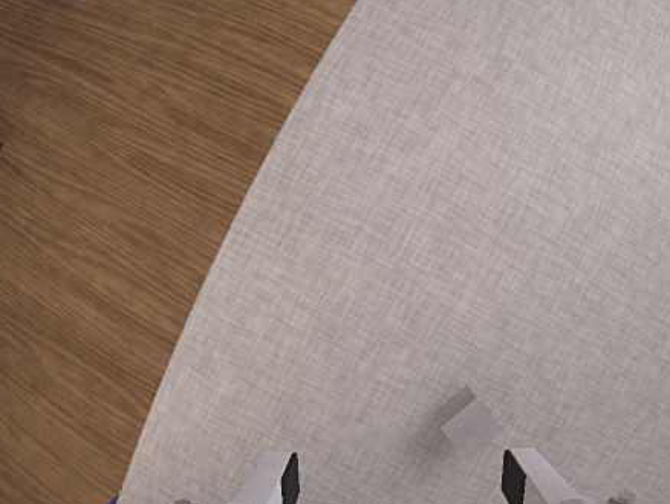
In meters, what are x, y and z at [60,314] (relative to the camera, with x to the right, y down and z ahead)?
(-0.793, 0.172, 1.245)

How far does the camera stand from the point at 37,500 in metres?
1.25

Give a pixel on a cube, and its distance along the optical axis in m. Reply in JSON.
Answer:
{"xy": [467, 422], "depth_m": 0.364}

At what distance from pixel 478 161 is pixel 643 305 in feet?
0.69

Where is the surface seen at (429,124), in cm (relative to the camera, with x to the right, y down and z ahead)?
(8.0, -11.0, 40.6)

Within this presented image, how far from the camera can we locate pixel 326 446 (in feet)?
1.34

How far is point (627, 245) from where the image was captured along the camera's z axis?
1.292 ft

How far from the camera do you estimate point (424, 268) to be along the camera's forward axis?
0.41 meters

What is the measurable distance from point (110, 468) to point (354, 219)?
1.25 metres

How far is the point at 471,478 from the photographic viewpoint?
0.40 metres

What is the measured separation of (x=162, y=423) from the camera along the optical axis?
0.42 metres

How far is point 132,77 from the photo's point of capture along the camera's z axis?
1236 mm

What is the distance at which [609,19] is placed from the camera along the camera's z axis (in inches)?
15.56

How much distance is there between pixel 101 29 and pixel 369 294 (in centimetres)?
131.4
